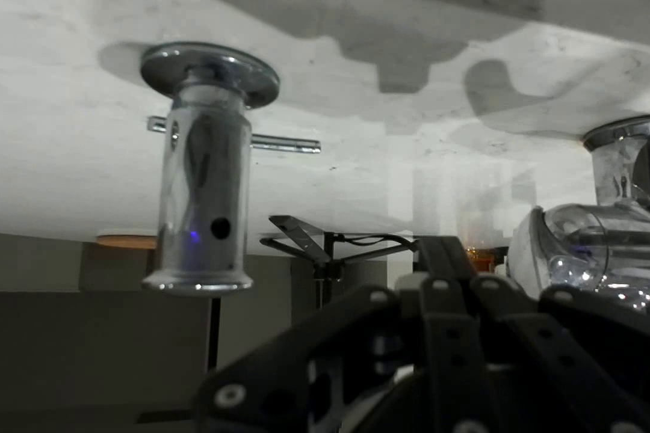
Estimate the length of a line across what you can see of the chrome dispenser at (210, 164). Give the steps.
True span ~ 8.3 cm
Edge pixels: (210, 43), (210, 294)
Span in the image = 294 - 43 = 251 px
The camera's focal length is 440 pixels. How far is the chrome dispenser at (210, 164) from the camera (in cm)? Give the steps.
Distance = focal length * true span / span in the image = 440 * 8.3 / 251 = 14.5 cm
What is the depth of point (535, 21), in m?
0.132
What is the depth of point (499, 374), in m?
0.094
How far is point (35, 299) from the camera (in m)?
4.018
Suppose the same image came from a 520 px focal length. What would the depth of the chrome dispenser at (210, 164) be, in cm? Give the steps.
Distance = focal length * true span / span in the image = 520 * 8.3 / 251 = 17.2 cm
